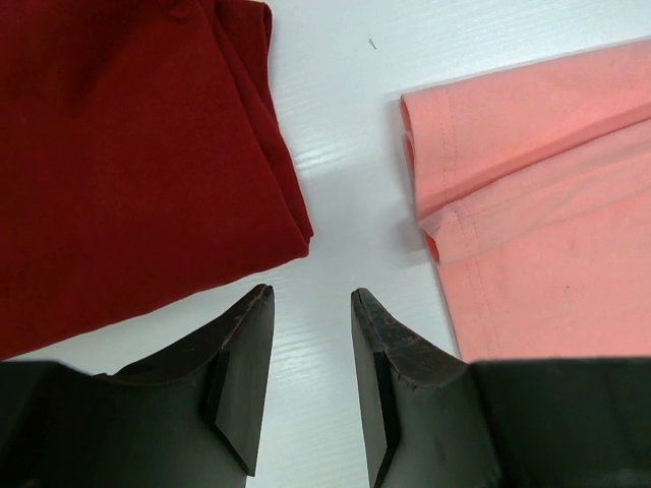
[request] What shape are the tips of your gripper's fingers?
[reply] They are tapered, narrowing towards their ends.
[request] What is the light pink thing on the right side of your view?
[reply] It is a piece of folded cloth with stitched seams, possibly a garment.
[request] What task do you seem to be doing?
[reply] Handling or folding fabric items
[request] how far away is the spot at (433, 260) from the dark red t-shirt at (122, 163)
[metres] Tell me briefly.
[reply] Looks like 0.178 m.
